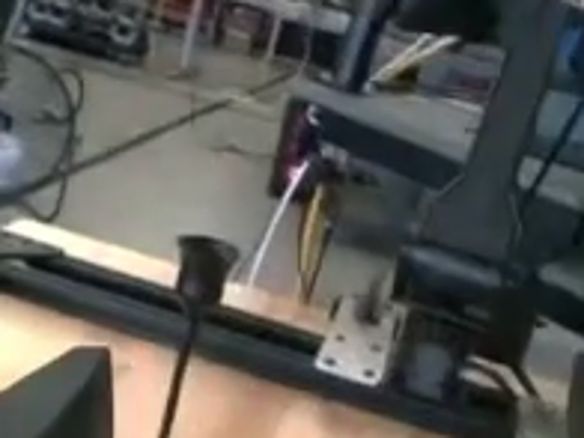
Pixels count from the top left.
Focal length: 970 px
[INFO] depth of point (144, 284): 32 in
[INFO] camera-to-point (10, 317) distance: 29 in
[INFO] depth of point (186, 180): 169 in
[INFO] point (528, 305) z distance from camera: 41 in
